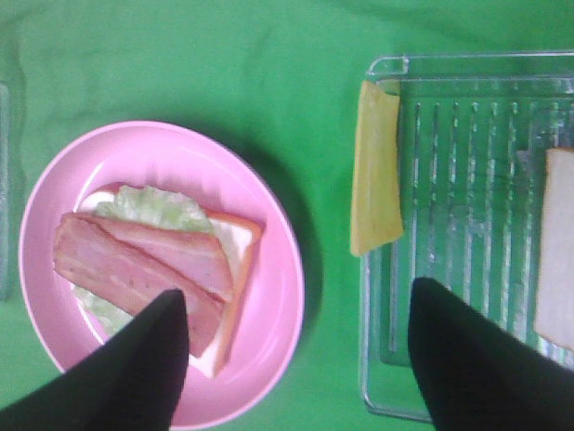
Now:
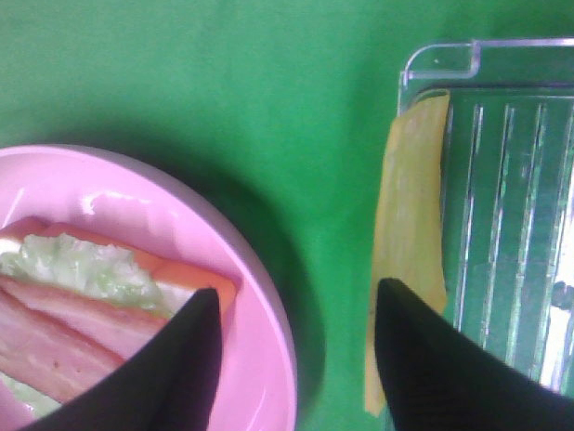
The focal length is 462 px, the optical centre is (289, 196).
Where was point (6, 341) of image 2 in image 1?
[96, 265]
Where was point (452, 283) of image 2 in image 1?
[407, 222]
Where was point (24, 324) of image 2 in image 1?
[112, 251]
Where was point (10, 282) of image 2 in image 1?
[105, 220]
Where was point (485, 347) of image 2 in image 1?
[429, 267]
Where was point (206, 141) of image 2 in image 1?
[245, 128]
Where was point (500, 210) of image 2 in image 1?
[434, 171]
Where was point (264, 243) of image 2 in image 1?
[281, 198]
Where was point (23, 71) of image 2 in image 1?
[123, 82]
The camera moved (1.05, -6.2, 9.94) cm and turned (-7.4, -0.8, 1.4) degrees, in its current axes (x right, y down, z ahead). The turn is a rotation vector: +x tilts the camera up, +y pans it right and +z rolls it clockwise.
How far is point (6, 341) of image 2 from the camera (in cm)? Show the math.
In image 1: (96, 265)
Lens distortion: small
With the camera's turn undone = (96, 265) rotated by (7.4, 0.8, -1.4) degrees = (107, 209)
Parallax in y = 209 - 341 = -132 px
Pixels from centre = 209 - 196 = 13 px
Depth = (focal length * move down - pixels from centre * move ahead) / parallax = (462 * (-6.2) - 13 * 9.94) / (-132) = (-2864.4 - 129.22) / (-132) = -2993.62 / (-132) = 22.7 cm
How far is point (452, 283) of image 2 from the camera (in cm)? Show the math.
In image 1: (407, 222)
Lens distortion: small
With the camera's turn undone = (407, 222) rotated by (7.4, 0.8, -1.4) degrees = (414, 159)
Parallax in y = 159 - 283 = -124 px
Pixels from centre = 159 - 196 = -37 px
Depth = (focal length * move down - pixels from centre * move ahead) / parallax = (462 * (-6.2) - (-37) * 9.94) / (-124) = (-2864.4 - (-367.78)) / (-124) = -2496.62 / (-124) = 20.1 cm
